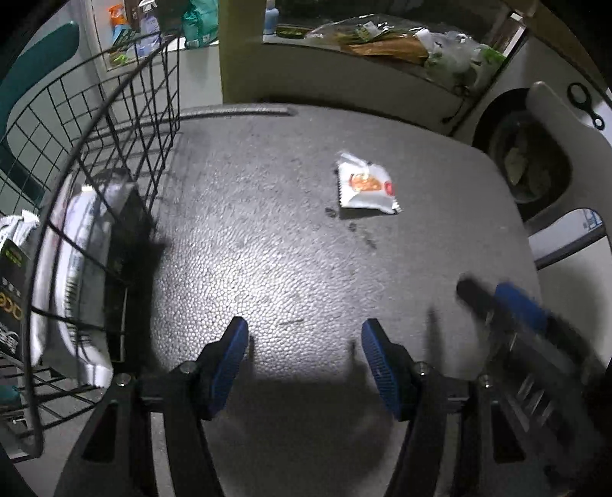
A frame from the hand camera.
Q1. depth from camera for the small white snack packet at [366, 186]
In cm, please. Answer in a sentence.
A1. The camera is separated from the small white snack packet at [366, 186] by 18.4 cm.

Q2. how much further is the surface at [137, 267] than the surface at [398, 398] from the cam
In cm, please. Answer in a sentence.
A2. The distance from the camera to the surface at [137, 267] exceeds that to the surface at [398, 398] by 8.4 cm.

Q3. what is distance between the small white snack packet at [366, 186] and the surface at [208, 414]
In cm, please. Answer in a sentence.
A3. In the real scene, the small white snack packet at [366, 186] and the surface at [208, 414] are separated by 18.6 cm, point to point.

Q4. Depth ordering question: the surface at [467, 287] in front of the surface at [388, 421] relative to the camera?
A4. no

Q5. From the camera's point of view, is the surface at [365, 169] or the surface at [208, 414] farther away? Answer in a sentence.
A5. Ranking the surface at [208, 414] and the surface at [365, 169] by depth, the farther comes out as the surface at [365, 169].

